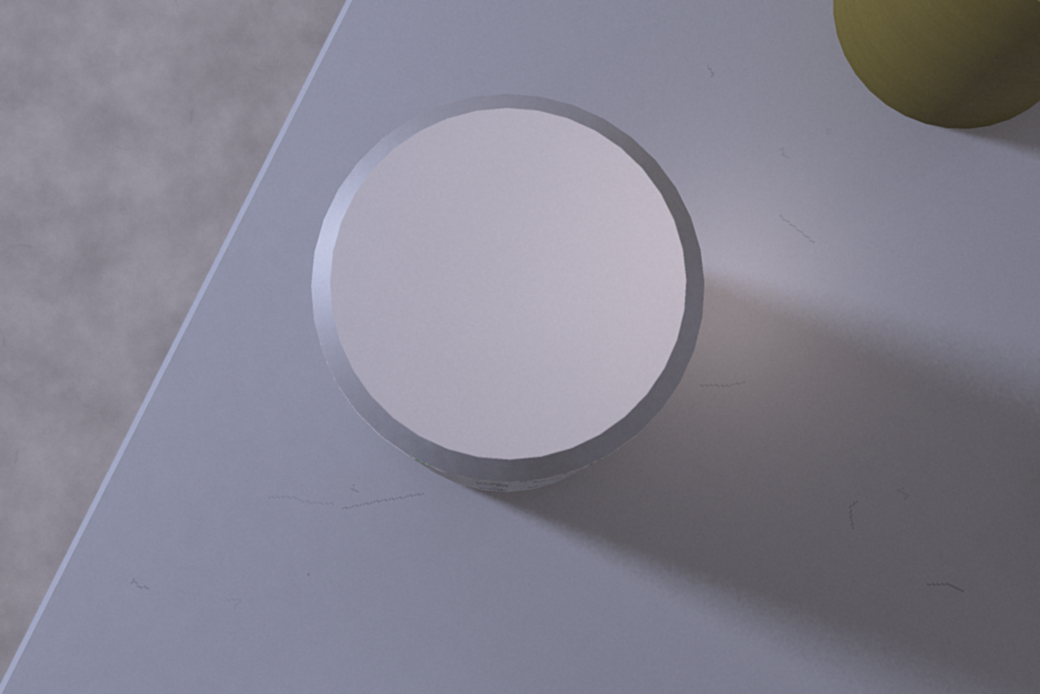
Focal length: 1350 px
> From the camera's point of view, which is nearer: the spot at column 376, row 639 or the spot at column 480, row 197?
spot at column 480, row 197
> Measure the can seen at column 508, row 290 to the spot at column 956, row 43, straight line. (in inches) Digits only.
5.5
> Please report the distance between the lens and the can seen at column 508, row 290. (in inches) Digits only.
9.9
